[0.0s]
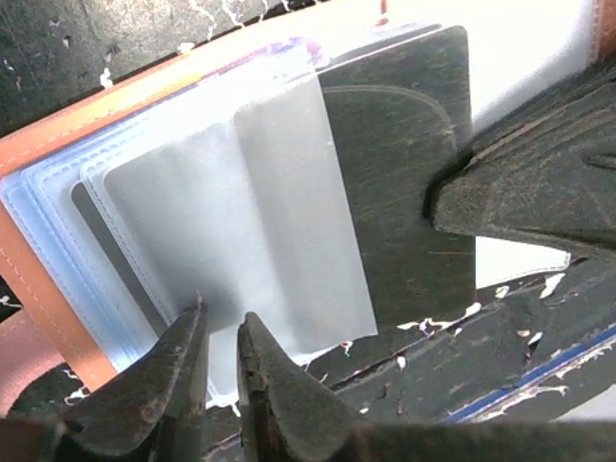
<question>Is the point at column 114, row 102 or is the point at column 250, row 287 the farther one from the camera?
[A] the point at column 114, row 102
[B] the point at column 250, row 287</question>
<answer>B</answer>
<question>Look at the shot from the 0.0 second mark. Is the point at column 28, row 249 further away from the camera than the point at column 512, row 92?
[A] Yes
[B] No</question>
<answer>B</answer>
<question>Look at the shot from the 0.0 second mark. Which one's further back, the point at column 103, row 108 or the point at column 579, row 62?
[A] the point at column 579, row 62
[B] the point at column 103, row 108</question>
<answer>A</answer>
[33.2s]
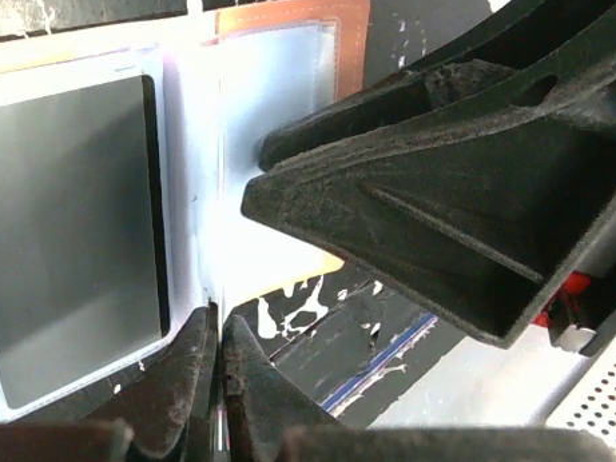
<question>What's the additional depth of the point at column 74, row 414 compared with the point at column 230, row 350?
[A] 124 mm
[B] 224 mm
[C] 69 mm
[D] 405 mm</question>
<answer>C</answer>
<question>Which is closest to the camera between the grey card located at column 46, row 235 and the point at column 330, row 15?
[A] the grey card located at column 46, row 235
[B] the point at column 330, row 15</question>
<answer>A</answer>
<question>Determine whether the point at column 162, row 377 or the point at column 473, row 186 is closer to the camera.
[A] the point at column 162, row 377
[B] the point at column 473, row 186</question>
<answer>A</answer>
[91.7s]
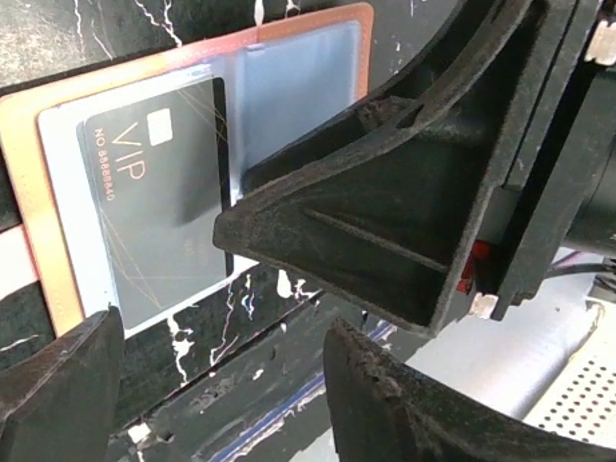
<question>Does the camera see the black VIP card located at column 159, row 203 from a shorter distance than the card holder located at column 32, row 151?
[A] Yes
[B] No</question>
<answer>B</answer>
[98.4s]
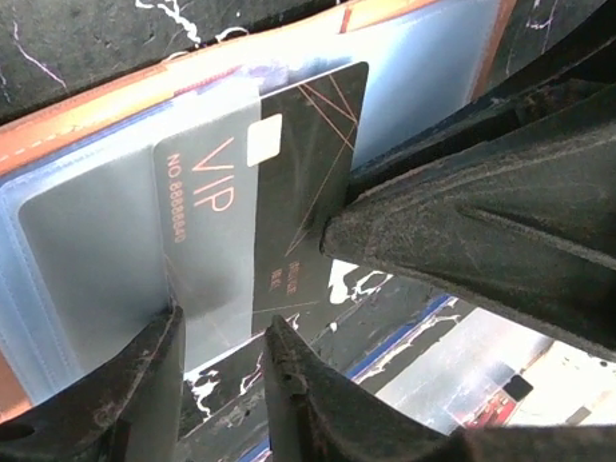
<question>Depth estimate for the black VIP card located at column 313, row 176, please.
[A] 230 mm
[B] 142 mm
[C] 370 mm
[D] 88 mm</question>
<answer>B</answer>
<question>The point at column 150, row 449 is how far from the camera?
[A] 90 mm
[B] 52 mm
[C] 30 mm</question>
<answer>A</answer>
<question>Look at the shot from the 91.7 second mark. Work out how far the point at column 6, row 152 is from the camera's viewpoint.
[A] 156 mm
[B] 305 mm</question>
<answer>A</answer>
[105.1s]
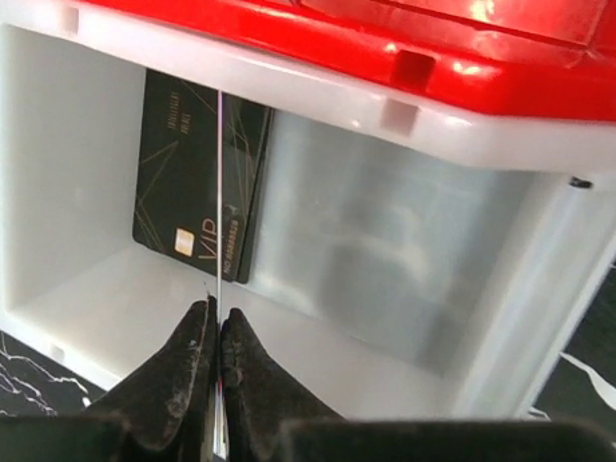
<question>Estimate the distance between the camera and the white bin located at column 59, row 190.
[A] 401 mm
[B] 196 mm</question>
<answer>B</answer>
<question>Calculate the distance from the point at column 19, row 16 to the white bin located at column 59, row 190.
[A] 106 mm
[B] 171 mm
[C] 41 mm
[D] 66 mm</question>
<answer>D</answer>
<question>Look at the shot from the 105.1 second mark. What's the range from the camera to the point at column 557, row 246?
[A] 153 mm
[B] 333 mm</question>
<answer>A</answer>
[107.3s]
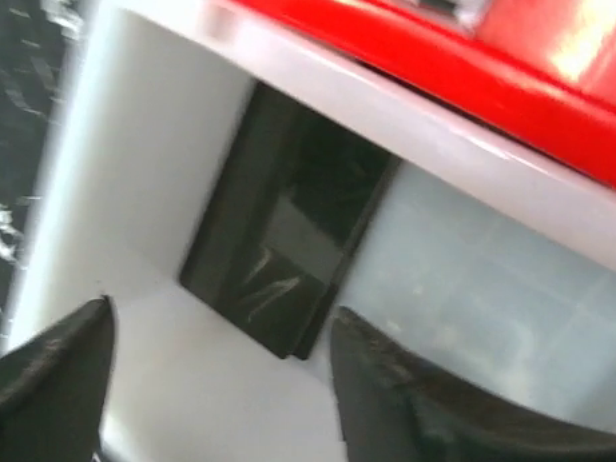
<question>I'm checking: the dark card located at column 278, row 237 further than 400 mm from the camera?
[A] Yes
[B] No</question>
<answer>B</answer>
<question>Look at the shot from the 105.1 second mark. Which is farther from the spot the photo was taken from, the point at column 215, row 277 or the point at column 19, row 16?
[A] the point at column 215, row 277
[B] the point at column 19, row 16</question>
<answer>A</answer>
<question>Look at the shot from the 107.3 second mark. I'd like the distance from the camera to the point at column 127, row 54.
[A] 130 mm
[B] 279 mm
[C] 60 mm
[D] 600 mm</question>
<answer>A</answer>
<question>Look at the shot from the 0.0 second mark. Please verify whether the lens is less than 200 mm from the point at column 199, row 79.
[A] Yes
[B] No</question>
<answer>A</answer>
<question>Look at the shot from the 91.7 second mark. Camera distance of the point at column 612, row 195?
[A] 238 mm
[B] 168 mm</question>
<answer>B</answer>
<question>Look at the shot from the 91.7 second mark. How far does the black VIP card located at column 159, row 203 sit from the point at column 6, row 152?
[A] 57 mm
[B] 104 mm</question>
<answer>A</answer>
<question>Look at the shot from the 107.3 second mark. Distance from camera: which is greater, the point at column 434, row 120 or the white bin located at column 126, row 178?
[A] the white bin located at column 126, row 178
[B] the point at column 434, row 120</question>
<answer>A</answer>
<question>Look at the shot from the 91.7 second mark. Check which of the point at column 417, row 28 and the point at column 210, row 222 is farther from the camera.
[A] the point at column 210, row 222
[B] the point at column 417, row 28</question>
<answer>B</answer>
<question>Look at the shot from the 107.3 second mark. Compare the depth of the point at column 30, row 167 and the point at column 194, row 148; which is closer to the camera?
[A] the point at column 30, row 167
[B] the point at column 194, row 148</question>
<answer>B</answer>
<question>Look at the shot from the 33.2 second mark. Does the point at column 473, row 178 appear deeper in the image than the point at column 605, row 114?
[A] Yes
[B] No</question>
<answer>A</answer>
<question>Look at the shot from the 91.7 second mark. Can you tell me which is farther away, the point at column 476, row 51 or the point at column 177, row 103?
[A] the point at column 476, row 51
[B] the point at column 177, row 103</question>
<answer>B</answer>
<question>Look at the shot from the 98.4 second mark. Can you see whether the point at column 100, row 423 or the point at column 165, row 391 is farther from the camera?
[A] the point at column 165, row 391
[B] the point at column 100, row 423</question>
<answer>A</answer>
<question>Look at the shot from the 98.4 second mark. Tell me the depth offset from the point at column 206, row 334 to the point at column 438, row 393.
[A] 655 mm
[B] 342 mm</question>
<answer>B</answer>
